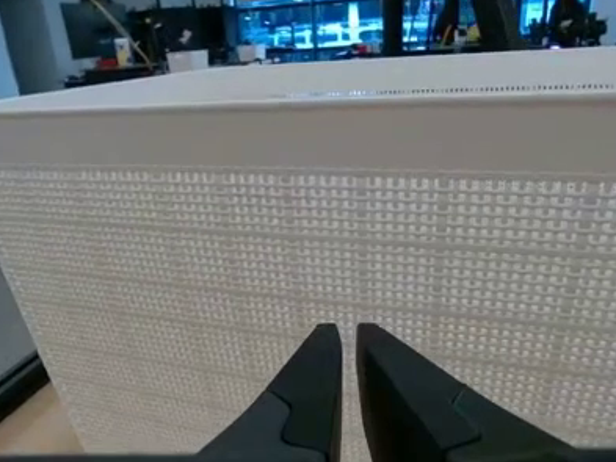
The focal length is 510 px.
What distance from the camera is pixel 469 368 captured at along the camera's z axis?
0.19 metres

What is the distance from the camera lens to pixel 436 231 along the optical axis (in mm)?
170

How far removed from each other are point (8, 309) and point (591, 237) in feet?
9.07

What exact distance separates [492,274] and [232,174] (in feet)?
0.32

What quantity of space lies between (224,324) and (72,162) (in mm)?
92

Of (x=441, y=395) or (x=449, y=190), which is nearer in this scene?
(x=441, y=395)

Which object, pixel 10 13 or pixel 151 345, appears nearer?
pixel 151 345

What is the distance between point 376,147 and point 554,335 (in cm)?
8.9

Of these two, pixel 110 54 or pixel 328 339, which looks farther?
pixel 110 54

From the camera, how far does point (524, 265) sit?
16.7 centimetres

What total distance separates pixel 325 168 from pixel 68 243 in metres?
0.13

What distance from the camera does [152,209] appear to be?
20.3 cm

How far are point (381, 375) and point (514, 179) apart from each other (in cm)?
9.8

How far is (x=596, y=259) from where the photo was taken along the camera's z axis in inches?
6.24

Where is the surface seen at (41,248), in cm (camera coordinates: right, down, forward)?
(-12.5, 0.8, 23.3)

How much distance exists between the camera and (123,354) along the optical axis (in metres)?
0.25

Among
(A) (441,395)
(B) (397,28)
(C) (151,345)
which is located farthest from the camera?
(B) (397,28)

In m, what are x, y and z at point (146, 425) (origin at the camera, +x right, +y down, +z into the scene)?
(-0.087, 0.105, 0.267)

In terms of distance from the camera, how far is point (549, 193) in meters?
0.15

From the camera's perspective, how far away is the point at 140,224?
0.683ft

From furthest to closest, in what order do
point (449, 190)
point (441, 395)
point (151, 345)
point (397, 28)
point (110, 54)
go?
1. point (110, 54)
2. point (397, 28)
3. point (151, 345)
4. point (449, 190)
5. point (441, 395)

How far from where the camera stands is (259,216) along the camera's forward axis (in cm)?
18.9

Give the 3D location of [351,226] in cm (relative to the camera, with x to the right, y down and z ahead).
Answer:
(1.5, -0.2, 17.9)
